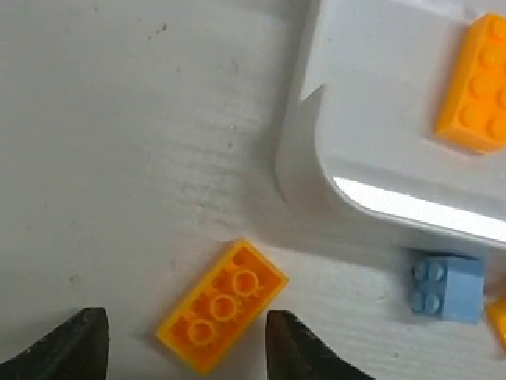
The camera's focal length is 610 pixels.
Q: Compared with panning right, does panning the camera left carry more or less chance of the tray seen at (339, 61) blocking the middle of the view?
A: less
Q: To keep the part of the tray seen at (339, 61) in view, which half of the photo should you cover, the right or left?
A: left
